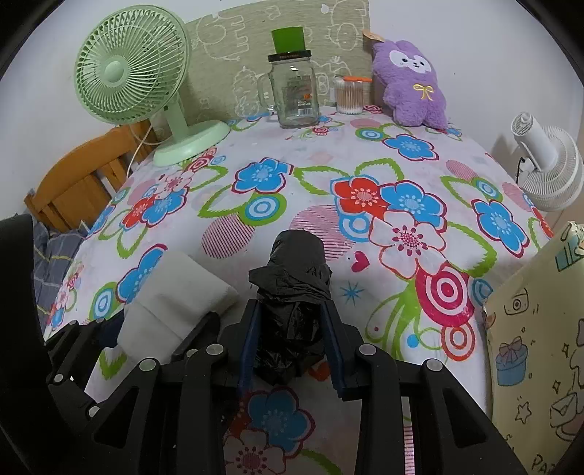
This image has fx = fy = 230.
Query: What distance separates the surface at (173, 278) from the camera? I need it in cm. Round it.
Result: 14 cm
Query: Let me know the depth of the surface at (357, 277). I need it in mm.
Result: 156 mm
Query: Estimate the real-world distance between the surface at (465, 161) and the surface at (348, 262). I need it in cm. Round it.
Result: 27 cm
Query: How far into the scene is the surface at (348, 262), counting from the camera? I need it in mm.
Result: 165 mm
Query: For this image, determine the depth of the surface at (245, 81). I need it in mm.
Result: 387 mm
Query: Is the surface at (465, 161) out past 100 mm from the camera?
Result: yes
